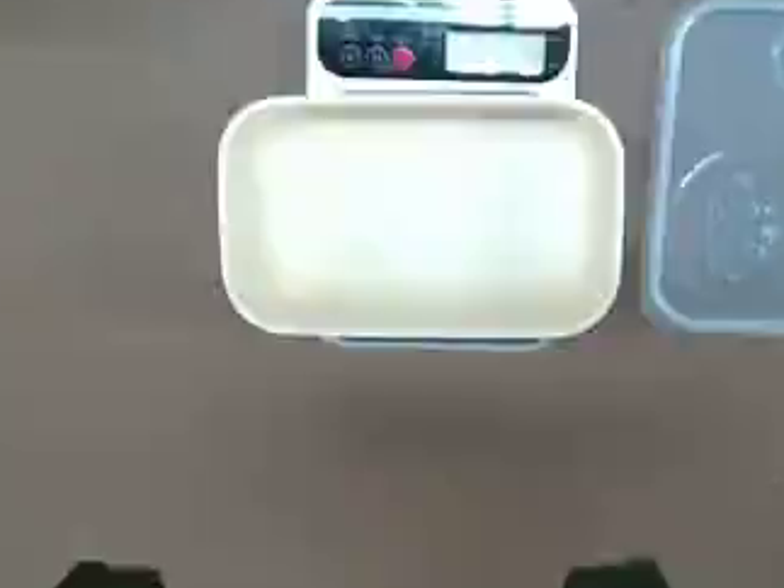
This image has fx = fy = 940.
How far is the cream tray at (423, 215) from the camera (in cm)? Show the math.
Physical size ≈ 19.9 cm
Edge pixels: (222, 218), (622, 218)
Apparent size = 622 − 222 = 400 px
Depth = focal length × physical size ÷ apparent size = 940 × 19.9 ÷ 400 = 46.8 cm
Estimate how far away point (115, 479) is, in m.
0.596
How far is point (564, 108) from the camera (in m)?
0.454
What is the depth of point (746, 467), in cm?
57.7
